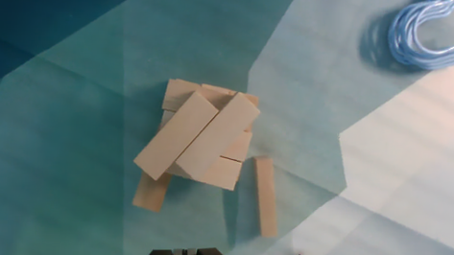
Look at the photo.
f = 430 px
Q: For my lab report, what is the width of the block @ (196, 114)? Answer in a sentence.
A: I'd estimate 0.024m.
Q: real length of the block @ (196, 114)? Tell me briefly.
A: About 0.075m.
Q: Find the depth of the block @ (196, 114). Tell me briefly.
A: Somewhere near 0.341m.
